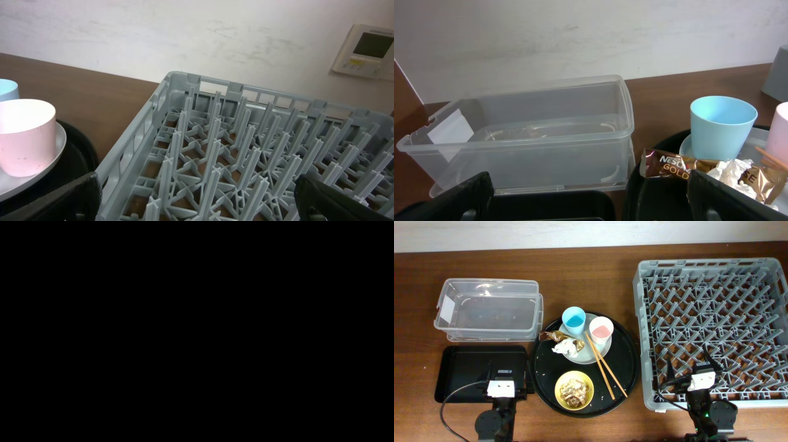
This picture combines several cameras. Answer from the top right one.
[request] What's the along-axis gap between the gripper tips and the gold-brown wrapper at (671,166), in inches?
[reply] 5.0
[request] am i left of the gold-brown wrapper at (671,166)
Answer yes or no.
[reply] yes
